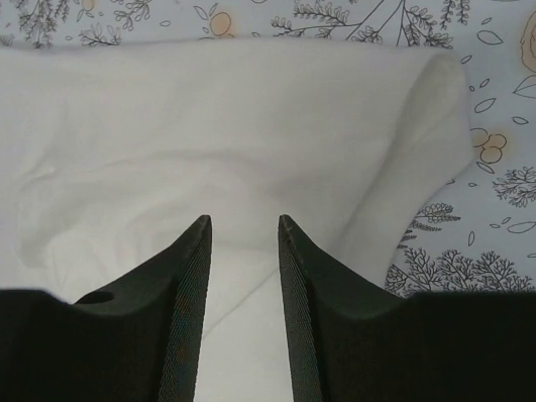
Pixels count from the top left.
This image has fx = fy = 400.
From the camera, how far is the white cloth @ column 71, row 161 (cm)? About 27.6 cm.
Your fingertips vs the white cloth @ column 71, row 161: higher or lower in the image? Lower.
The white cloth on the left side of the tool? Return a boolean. True
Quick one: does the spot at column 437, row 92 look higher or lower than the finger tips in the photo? Higher.
